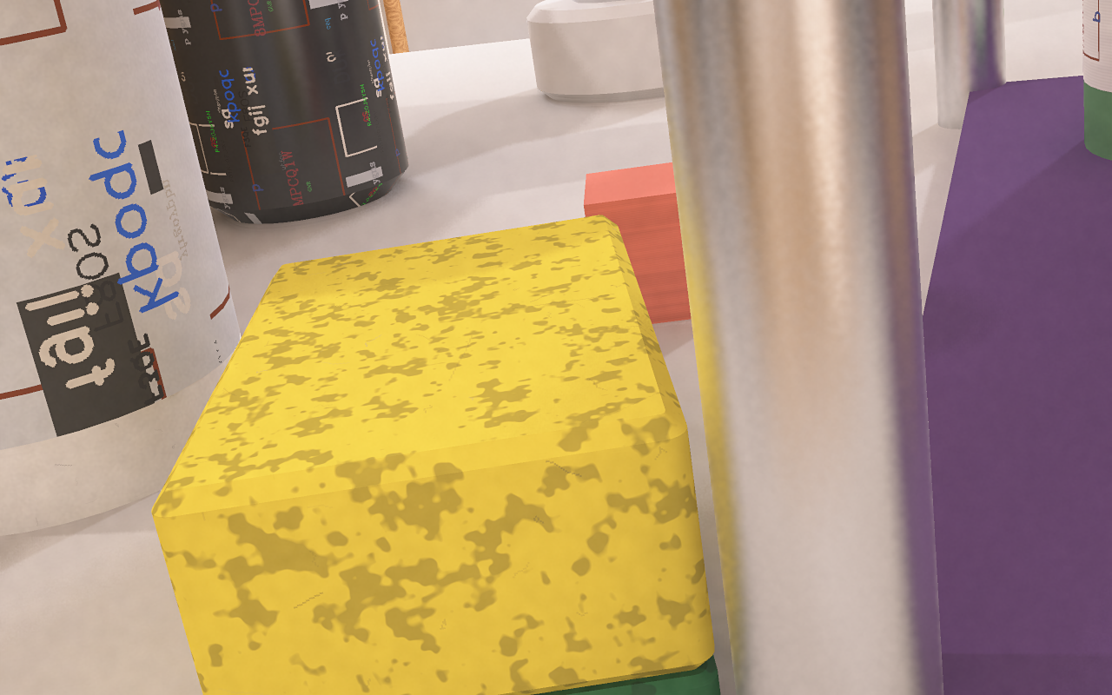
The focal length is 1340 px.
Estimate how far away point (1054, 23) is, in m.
0.52
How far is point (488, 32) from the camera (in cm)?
224.8
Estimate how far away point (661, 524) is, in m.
0.14
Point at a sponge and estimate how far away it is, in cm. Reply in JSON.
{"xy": [445, 482], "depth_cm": 13.5}
